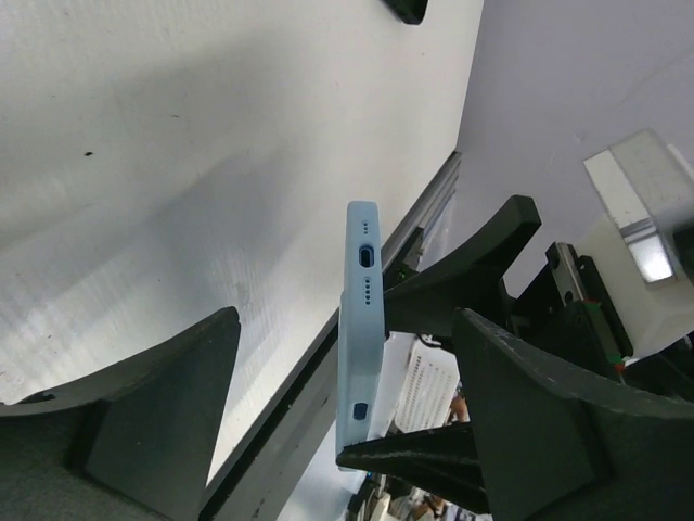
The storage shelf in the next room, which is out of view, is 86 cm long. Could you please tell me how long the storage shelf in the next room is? 86 cm long.
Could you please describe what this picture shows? A pale blue, phone-like object seen edge-on is held between black gripper fingers beside a white tabletop, with another pair of dark jaws in the foreground and some clutter below.
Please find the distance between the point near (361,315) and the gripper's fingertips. 0.7 cm.
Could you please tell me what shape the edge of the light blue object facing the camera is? It is a long, narrow rectangle with rounded corners.
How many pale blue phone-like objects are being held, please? There is one pale blue phone-like object being held.
